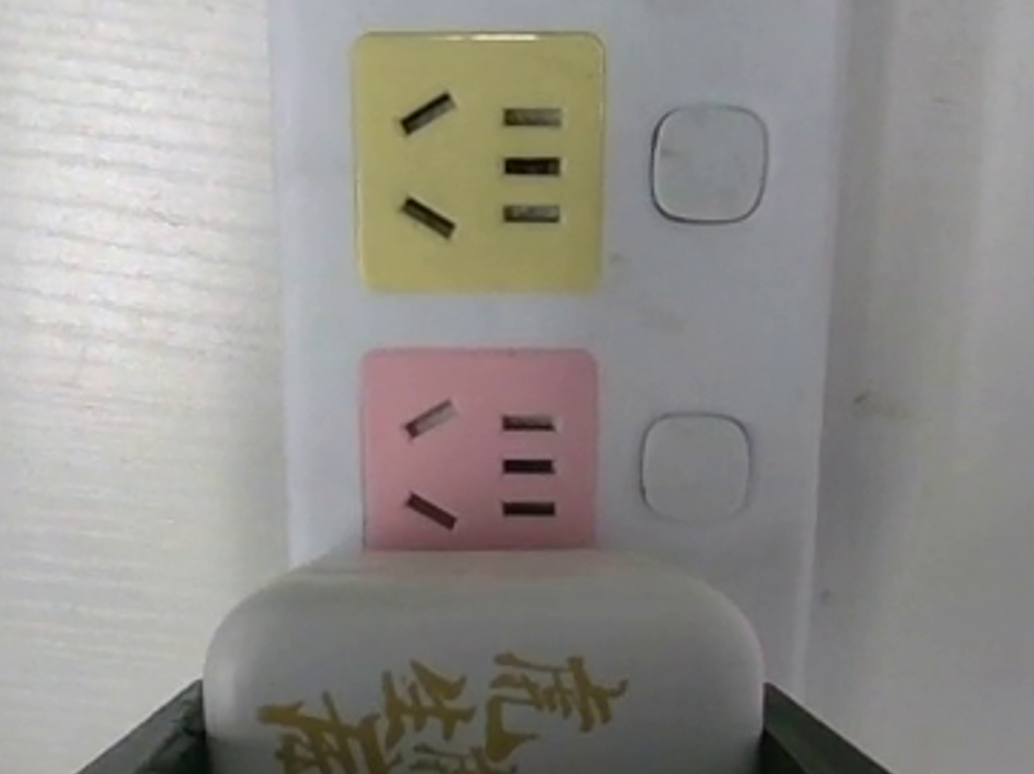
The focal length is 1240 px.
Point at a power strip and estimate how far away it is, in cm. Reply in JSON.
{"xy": [555, 27], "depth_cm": 16.8}
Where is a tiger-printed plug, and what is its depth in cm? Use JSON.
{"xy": [478, 706], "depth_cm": 11.9}
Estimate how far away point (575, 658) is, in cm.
11.9
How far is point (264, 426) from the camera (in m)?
0.218
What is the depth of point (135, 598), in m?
0.229
